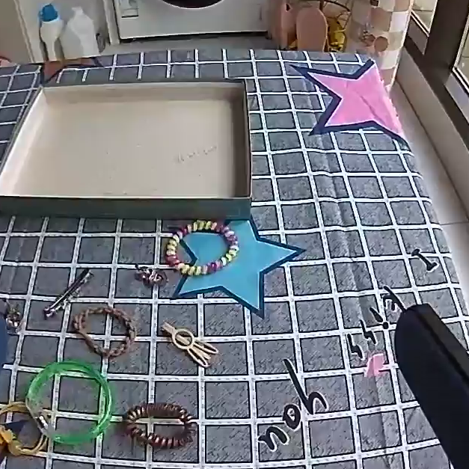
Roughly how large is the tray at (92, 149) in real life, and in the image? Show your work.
Actual span ≈ 30.3 cm
Edges: (7, 149), (249, 149)
Span in pixels = 249 − 7 = 242 px
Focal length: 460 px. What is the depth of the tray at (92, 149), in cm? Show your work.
Distance = focal length × actual span ÷ span in pixels = 460 × 30.3 ÷ 242 = 57.6 cm
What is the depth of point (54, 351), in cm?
39.2
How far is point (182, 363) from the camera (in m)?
0.383
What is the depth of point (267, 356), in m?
0.384
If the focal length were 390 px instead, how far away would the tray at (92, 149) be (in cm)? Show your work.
Distance = focal length × actual span ÷ span in pixels = 390 × 30.3 ÷ 242 = 48.8 cm
